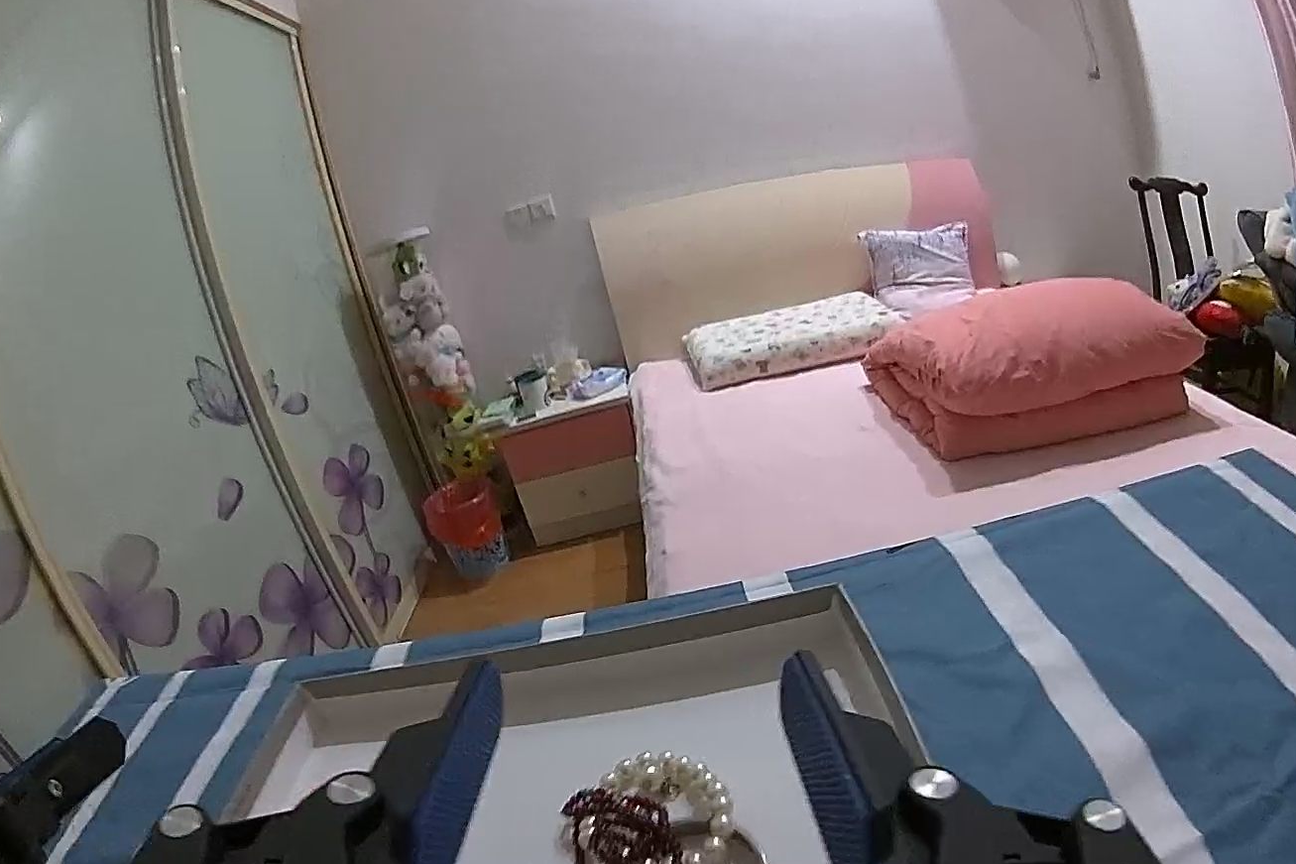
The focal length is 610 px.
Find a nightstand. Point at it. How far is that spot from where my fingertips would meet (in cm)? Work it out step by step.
Where the fingertips would meet: at (648, 681), depth ≈ 12.9 cm
Nightstand: at (569, 456), depth ≈ 198.5 cm
Forward = object depth - fingertip depth = 198.5 - 12.9 = 185.6 cm
Right of the fingertips ≈ -24.2 cm
Down from the fingertips ≈ -21.9 cm
Straight-line distance = √(forward² + right² + down²) = √(185.6² + (-24.2)² + (-21.9)²) = 188.4 cm
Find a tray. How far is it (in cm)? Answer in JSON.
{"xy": [690, 684], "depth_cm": 30.6}
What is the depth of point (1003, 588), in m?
0.304
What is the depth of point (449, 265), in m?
2.031
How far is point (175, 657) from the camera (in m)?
0.927
